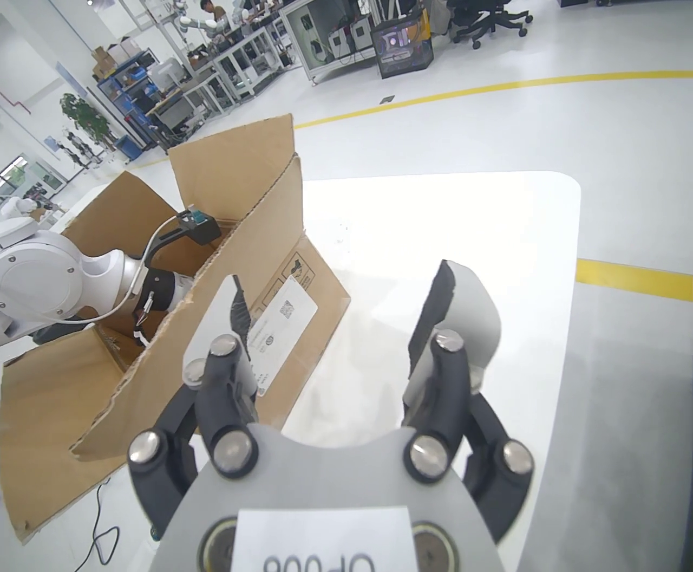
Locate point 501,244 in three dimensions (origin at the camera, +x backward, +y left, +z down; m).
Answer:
(-0.362, -0.236, -0.045)

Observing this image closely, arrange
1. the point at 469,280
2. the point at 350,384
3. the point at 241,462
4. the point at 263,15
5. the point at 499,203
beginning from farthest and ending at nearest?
the point at 263,15, the point at 499,203, the point at 350,384, the point at 469,280, the point at 241,462

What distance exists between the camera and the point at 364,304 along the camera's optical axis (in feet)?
1.328

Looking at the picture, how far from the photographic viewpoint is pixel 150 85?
4.231 meters

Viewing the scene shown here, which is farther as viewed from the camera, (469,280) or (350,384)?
(350,384)

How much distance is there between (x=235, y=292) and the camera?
0.372ft

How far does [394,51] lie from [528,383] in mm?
2985

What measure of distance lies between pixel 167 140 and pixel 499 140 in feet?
16.731

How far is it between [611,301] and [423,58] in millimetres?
2536

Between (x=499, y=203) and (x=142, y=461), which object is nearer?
(x=142, y=461)

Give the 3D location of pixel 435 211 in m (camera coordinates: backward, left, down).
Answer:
(-0.449, -0.172, -0.113)

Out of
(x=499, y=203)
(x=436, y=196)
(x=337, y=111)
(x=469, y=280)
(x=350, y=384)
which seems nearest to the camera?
(x=469, y=280)

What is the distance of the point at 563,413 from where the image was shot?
641 millimetres

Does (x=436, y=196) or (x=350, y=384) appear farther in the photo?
(x=436, y=196)

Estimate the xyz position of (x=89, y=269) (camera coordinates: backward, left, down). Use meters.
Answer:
(-0.273, 0.268, -0.007)

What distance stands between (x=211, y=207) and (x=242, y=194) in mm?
94

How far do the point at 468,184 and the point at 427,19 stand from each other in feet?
8.928

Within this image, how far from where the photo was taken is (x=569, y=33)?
1783 mm

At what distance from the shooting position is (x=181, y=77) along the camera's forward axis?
4210mm

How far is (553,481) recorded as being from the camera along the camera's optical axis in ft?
1.878

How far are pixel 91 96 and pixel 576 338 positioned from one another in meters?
7.066

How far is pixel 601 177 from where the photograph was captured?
1.008 m

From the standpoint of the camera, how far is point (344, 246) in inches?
19.45
